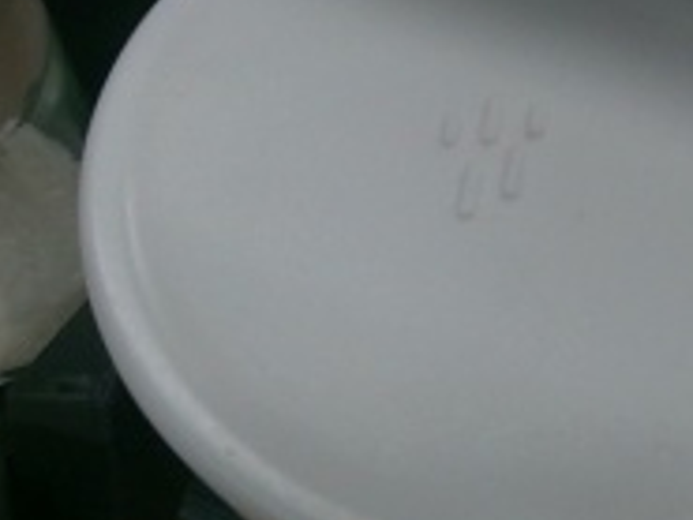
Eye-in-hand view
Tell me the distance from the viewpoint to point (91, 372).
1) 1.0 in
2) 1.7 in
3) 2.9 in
3
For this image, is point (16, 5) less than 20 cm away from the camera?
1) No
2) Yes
2
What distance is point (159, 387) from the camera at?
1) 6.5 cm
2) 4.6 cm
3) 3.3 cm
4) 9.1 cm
1
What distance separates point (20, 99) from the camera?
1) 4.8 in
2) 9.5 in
1
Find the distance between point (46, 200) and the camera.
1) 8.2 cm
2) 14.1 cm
2
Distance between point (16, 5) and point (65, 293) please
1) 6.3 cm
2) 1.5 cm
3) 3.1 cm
1
